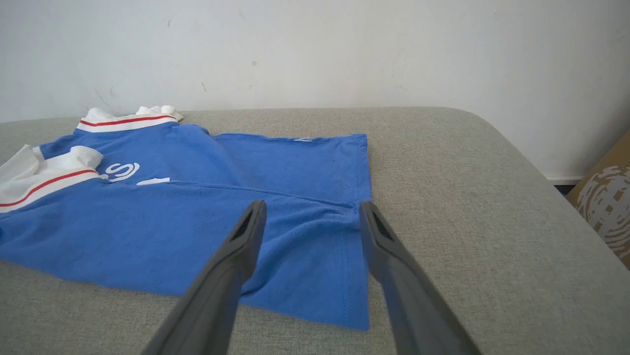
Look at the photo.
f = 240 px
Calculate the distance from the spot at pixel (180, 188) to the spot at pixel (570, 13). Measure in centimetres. approx 71.8 cm
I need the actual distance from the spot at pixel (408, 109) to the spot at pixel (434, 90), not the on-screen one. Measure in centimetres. Just about 14.9 cm.
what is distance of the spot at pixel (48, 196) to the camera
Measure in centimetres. Roughly 23.8 cm from the viewpoint.
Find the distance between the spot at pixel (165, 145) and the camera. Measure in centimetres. Roughly 33.3 cm.
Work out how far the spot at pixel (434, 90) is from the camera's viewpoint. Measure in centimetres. Looks like 54.0 cm.
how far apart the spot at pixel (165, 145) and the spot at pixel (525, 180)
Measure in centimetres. Estimated: 47.5 cm.
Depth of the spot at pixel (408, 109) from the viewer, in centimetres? It's 44.9 cm away.
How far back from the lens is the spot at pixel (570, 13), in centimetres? 41.8 cm, roughly.
